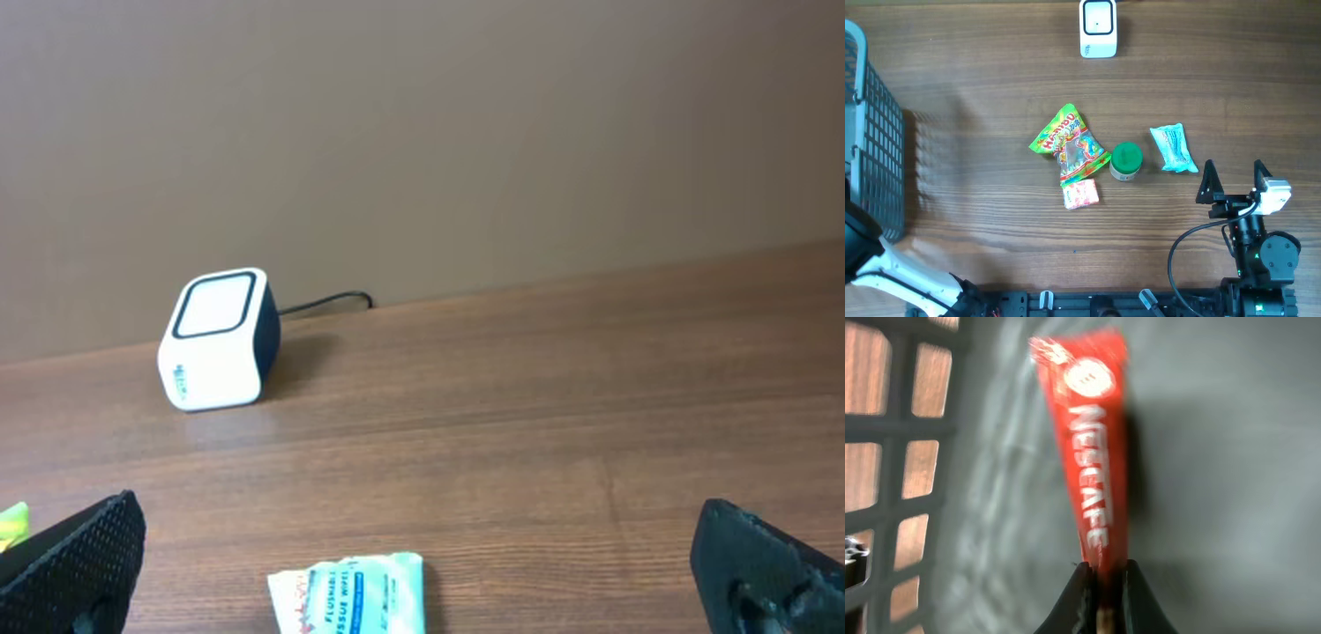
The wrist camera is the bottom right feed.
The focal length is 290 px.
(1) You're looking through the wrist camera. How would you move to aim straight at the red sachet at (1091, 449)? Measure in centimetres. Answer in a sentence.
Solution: It needs 0.6 cm left and 3.8 cm up.
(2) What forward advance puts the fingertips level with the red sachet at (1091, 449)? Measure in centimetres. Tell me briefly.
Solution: Looks like 2.0 cm.
